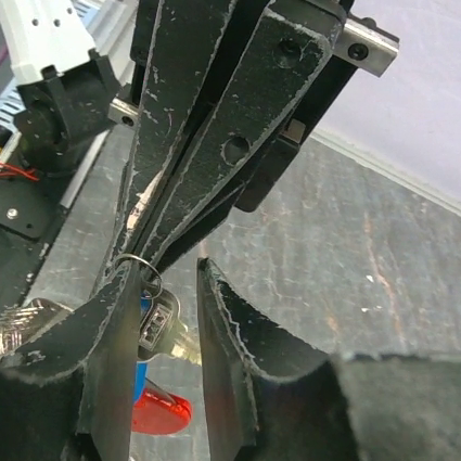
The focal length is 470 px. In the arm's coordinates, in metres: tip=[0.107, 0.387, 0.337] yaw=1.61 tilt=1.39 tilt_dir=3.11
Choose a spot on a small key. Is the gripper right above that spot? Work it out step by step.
Small key: at (167, 338)
Spot straight below the gripper: (45, 396)
Offset right in the picture ≈ 0.005 m
Offset up in the picture ≈ -0.018 m, ignoring height (the point only appears above the landing spot because of the viewpoint)
Picture right, in the arm's axes = (cos(yaw), sin(yaw)) = (cos(1.61), sin(1.61)) = (-0.039, 0.999)
Picture up, in the arm's axes = (-sin(yaw), cos(yaw)) = (-0.999, -0.039)
Move = offset right * picture right + offset up * picture up = 0.005 * (-0.039, 0.999) + (-0.018) * (-0.999, -0.039) = (0.018, 0.006) m
Target = tip + move = (0.107, 0.387) + (0.018, 0.006) = (0.125, 0.393) m
Distance to move = sqrt(0.018^2 + 0.006^2) = 0.019 m
Lined up (within 0.02 m)? 0.019 < 0.02, so yes
